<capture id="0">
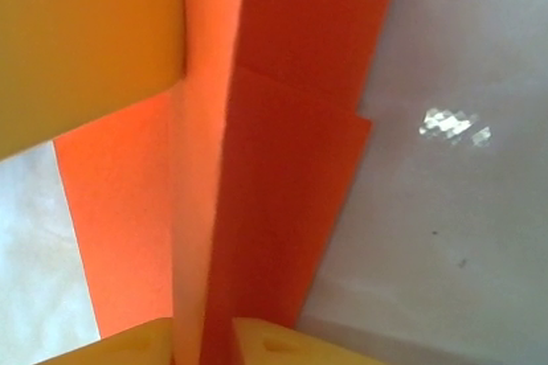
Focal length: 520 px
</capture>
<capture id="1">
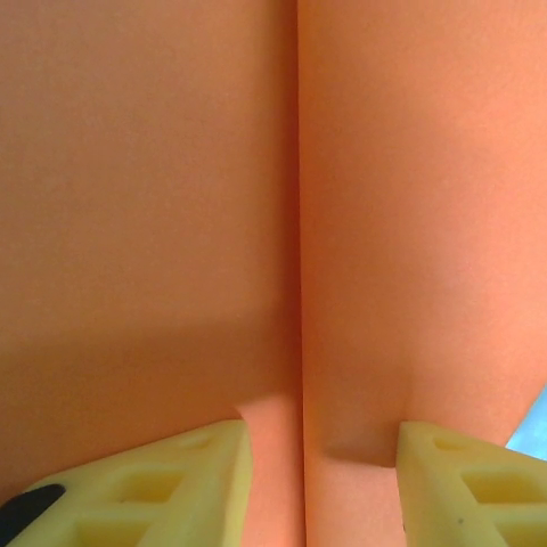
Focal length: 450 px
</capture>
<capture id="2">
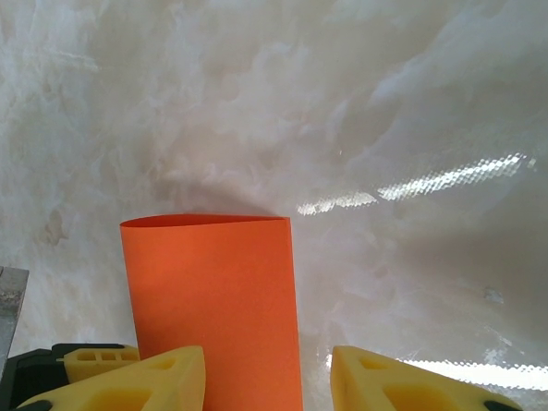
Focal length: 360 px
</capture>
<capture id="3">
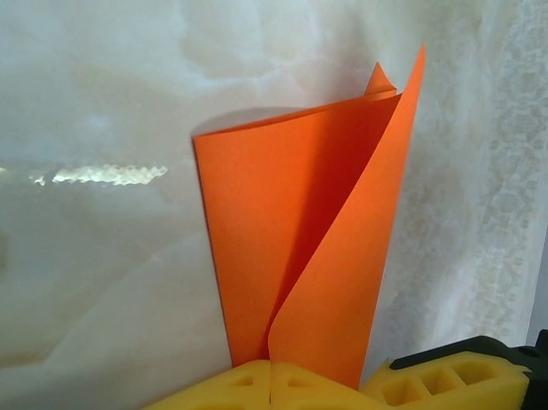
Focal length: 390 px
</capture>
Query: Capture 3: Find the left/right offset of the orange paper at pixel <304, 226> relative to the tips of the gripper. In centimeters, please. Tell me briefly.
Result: It's 0.8 cm to the right.
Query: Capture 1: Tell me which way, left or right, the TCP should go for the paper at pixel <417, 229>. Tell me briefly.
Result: Right for the paper at pixel <417, 229>.
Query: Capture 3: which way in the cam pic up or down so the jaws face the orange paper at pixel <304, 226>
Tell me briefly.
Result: Camera frame says up.
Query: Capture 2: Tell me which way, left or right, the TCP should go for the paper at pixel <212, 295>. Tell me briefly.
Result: Going by the photo, left.
